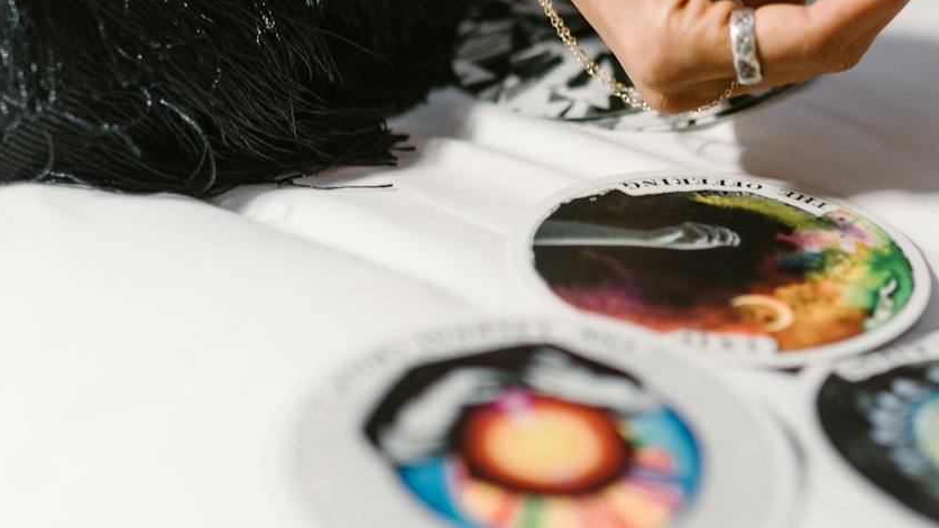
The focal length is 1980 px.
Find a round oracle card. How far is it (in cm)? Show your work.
Location: (543, 480)
Edge pixels: (294, 459), (792, 500)
Span in the image = √((792 - 294)² + (500 - 459)²) = 500 px
Physical span ≈ 11.0 cm
Distance from the camera = focal length · physical span / span in the image = 1980 · 11.0 / 500 = 43.6 cm
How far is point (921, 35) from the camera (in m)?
0.637
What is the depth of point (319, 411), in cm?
44.6
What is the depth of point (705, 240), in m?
0.530
